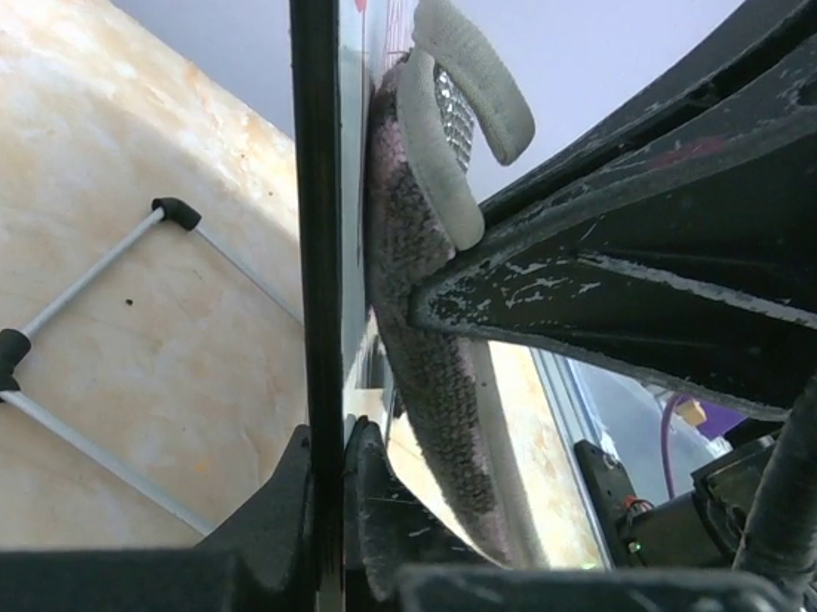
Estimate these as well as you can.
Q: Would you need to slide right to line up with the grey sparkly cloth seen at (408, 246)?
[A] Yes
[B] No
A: A
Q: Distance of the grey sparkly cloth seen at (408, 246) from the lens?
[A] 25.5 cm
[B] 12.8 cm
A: B
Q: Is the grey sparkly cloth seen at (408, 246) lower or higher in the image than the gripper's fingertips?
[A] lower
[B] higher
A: B
